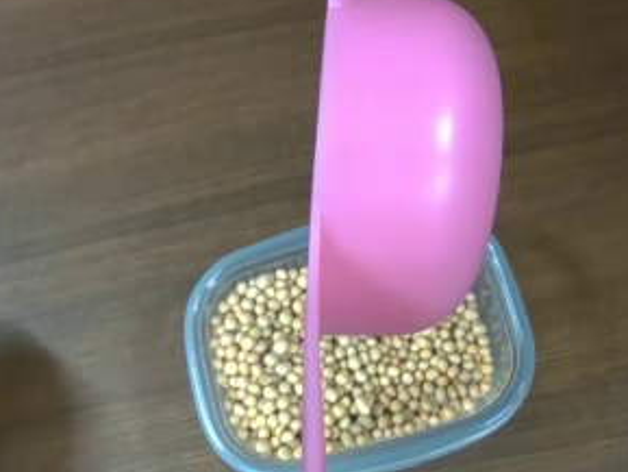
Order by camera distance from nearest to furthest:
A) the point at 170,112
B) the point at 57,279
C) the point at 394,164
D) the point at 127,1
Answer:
the point at 394,164 → the point at 57,279 → the point at 170,112 → the point at 127,1

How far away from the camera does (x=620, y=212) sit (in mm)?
411

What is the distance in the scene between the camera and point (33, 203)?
0.450 metres

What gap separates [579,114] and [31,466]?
1.265 ft

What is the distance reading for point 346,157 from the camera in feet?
0.344

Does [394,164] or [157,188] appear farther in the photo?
[157,188]

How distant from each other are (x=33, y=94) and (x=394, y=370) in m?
0.306

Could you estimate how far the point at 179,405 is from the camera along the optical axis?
398 mm

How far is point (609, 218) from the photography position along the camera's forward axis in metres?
0.410

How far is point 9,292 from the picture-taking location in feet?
1.416

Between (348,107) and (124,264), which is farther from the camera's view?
(124,264)

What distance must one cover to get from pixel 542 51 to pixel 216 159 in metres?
0.216

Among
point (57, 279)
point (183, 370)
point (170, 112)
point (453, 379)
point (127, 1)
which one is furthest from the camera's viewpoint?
point (127, 1)

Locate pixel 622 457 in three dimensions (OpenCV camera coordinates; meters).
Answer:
(0.165, 0.118, 0.366)

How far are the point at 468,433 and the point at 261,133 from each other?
9.10 inches

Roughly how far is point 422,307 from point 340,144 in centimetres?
3.0

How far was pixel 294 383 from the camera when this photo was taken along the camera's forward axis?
1.097 ft

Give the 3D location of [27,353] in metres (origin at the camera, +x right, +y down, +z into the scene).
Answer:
(-0.171, 0.070, 0.418)

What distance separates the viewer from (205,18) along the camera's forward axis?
483 mm

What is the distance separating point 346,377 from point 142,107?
0.233m

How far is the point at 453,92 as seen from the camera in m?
0.107

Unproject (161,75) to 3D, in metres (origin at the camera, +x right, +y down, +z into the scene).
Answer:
(-0.100, -0.105, 0.472)
